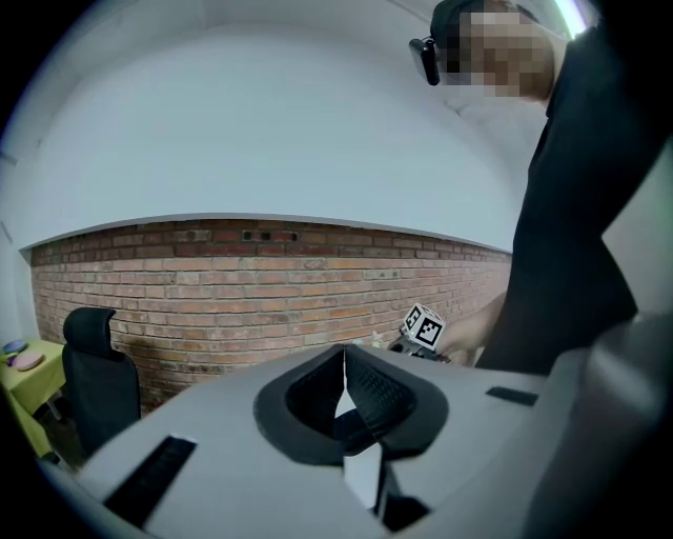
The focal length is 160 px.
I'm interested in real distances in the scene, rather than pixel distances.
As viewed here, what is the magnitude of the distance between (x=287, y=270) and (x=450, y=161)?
1.258 metres

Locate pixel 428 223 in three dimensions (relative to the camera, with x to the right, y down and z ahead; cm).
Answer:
(47.2, -23.5, 74.9)

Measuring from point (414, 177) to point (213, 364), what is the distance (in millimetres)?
1333

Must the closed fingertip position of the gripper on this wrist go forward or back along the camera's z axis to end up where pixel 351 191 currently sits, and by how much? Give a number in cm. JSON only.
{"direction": "forward", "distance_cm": 48.4}

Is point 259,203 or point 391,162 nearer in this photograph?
point 259,203

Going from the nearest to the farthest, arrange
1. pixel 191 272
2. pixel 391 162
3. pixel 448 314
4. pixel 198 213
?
pixel 198 213 < pixel 191 272 < pixel 391 162 < pixel 448 314

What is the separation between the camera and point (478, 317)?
1.033 feet

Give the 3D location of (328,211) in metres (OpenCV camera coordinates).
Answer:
(-0.036, -0.213, 0.565)

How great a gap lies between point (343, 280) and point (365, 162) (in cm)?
54.5

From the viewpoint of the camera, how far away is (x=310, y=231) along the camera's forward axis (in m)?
0.689

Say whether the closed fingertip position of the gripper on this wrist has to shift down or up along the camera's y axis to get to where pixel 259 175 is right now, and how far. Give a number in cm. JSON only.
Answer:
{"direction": "up", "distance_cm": 37.9}

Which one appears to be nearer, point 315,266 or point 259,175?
point 259,175

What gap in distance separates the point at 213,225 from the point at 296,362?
0.714m

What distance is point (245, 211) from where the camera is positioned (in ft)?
1.533

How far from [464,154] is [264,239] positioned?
1.595 meters

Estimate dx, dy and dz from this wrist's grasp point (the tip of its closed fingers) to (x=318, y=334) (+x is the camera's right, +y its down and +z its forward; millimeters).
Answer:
(-103, 256, 599)

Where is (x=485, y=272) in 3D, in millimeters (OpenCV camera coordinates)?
(1501, 37, 1279)

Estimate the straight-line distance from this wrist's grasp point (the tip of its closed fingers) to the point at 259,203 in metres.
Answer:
0.536

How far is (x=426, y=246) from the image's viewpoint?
93.6cm

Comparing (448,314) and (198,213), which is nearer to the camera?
(198,213)

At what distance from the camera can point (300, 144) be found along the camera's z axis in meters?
0.513

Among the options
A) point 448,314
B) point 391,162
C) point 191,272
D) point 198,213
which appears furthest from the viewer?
point 448,314

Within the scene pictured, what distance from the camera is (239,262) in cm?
58.9

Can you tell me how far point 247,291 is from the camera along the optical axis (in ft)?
1.978

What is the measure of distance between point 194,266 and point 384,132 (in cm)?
108.5

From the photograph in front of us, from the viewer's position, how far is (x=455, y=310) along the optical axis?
108.4cm

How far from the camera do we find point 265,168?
0.478 m
